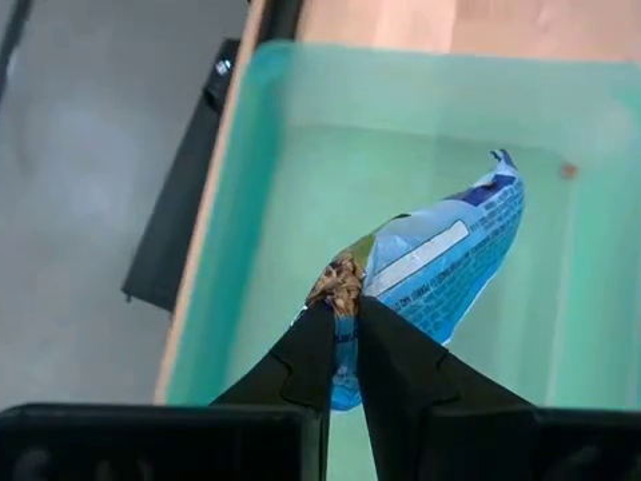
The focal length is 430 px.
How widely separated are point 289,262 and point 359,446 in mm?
109

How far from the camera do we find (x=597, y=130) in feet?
0.747

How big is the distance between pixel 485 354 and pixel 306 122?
171 mm

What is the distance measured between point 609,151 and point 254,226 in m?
0.199

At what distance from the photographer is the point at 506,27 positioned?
27.6 cm

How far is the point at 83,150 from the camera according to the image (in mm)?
1349

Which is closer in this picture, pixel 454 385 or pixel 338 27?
pixel 454 385

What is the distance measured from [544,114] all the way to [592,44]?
7.8 cm

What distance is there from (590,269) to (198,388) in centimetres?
22.0

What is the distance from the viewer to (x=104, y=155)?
133.4 cm

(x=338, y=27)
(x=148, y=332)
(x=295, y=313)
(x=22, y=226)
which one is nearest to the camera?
(x=295, y=313)

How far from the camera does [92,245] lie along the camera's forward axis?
4.171ft

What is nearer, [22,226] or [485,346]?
[485,346]

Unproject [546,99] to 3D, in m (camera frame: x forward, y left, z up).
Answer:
(0.219, -0.110, 0.069)

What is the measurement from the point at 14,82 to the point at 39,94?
0.429 feet

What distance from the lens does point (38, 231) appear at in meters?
1.306

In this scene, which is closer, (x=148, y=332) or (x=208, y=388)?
(x=208, y=388)

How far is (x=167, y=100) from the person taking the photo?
1.349 meters

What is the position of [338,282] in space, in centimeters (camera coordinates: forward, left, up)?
(10.8, -0.4, -1.0)

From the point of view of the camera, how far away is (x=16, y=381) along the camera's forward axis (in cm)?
120.1

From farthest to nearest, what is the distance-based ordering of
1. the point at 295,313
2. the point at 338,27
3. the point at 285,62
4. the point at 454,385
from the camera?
the point at 338,27, the point at 295,313, the point at 285,62, the point at 454,385

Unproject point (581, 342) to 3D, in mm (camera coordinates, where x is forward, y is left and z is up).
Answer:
(232, -134, -53)

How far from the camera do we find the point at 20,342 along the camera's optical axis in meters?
1.228
